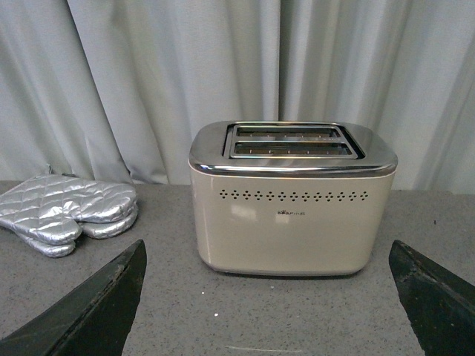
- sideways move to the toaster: 52 millimetres right
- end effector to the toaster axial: 206 millimetres
